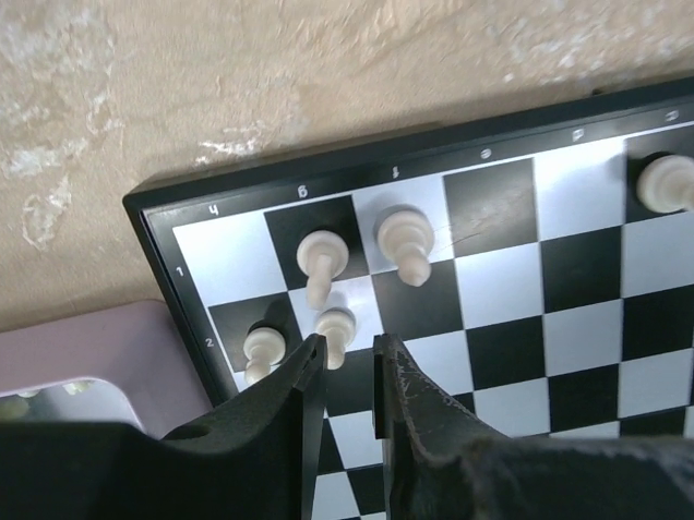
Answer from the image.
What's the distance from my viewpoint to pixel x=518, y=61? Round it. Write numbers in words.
sixteen centimetres

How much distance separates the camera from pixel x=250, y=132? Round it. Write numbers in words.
seventeen centimetres

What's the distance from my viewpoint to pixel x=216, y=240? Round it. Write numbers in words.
seventeen centimetres

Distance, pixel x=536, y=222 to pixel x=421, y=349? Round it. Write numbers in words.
seven centimetres

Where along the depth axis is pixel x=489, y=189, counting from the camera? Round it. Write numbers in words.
sixteen centimetres

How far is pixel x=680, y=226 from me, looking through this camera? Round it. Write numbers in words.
sixteen centimetres

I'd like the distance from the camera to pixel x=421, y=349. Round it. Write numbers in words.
nineteen centimetres

